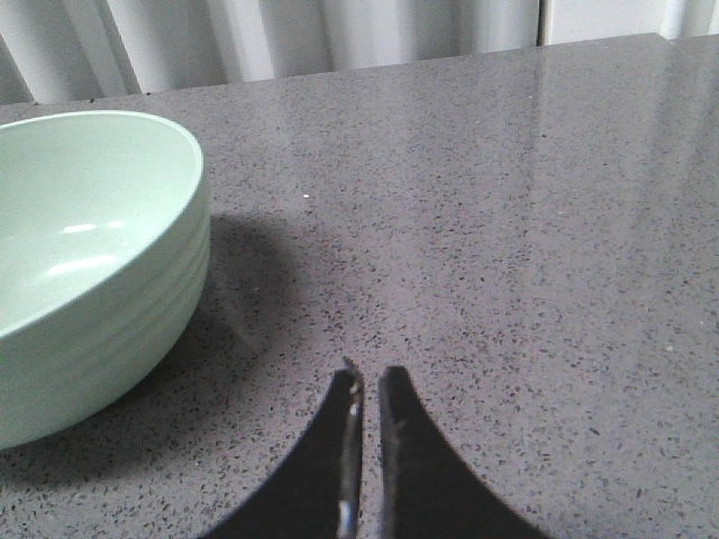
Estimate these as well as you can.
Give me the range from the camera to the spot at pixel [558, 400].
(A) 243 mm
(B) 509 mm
(A)

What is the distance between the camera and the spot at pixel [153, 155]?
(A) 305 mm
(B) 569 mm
(A)

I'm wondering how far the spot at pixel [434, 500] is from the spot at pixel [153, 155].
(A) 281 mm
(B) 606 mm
(A)

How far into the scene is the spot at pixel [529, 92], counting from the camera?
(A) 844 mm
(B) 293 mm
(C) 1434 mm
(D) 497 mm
(D)

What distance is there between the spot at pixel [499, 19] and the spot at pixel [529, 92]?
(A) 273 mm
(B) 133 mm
(B)

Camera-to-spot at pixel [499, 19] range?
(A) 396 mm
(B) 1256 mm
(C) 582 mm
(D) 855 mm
(C)

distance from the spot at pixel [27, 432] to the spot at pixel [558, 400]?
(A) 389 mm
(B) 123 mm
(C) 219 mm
(C)

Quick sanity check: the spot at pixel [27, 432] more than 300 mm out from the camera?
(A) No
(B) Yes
(A)

